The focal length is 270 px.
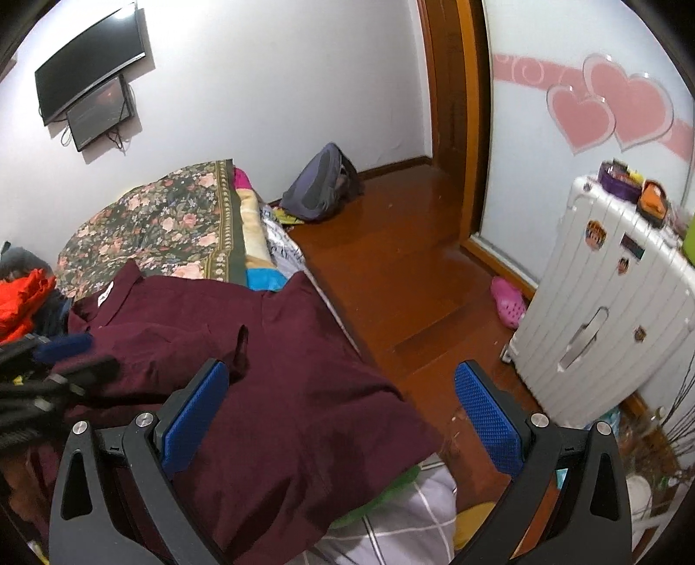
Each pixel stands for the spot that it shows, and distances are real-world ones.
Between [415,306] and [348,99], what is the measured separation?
1.34 m

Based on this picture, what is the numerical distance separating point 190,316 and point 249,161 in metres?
1.41

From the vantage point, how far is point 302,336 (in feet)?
0.79

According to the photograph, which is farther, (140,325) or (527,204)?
(527,204)

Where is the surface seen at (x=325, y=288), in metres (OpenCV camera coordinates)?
(-0.053, 0.005, 1.092)

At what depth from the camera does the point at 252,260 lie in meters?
0.41

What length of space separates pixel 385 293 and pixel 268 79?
131.3 centimetres

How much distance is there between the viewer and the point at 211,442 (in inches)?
6.03

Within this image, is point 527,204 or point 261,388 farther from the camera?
point 527,204

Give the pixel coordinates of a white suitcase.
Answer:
[608, 313]

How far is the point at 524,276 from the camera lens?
0.82 m

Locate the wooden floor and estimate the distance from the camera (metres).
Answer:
(391, 270), 1.107 metres

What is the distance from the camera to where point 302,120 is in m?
1.37

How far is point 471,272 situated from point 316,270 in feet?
2.21

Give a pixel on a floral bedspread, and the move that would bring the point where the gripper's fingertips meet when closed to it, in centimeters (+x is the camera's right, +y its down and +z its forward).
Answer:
[157,226], offset (-52.9, -21.2, 50.1)

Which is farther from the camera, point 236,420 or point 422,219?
point 422,219

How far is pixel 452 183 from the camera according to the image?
5.276 ft

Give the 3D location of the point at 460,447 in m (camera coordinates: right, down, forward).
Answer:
(0.334, 0.440, 0.581)

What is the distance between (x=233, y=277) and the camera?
0.36m

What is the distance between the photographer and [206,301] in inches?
11.91
